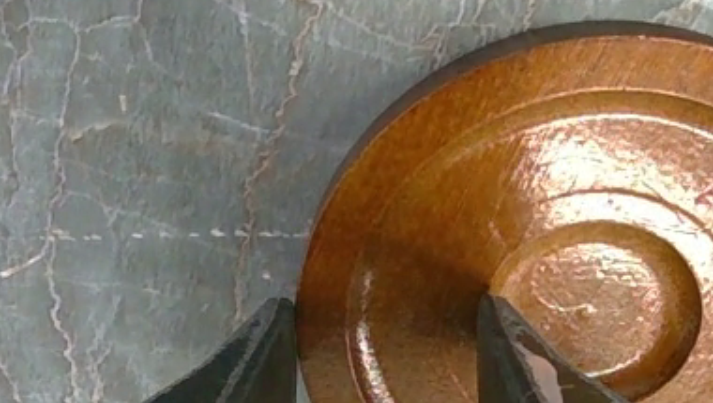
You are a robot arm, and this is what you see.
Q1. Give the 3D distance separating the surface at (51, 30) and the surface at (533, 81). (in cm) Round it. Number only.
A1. 8

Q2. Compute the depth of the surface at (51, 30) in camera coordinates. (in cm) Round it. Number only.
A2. 14

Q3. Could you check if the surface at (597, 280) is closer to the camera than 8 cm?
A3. no

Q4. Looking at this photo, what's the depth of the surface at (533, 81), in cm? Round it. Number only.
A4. 13

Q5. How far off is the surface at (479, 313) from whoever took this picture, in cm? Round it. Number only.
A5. 14

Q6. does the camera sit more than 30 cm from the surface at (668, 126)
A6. no

